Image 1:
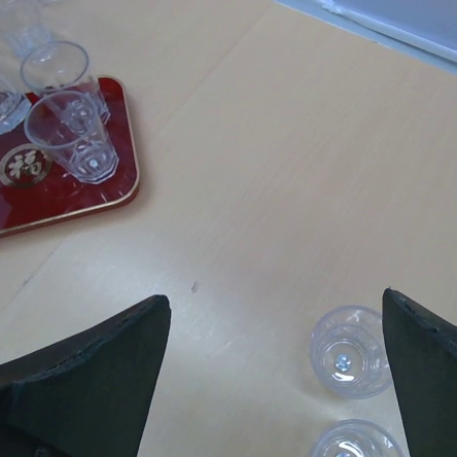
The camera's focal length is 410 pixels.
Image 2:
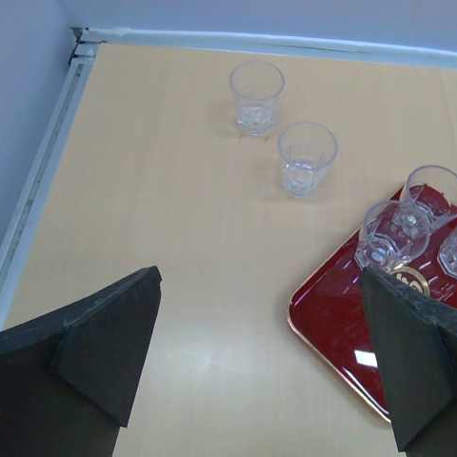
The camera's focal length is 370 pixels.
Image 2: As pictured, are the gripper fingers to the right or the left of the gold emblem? left
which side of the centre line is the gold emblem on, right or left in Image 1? left
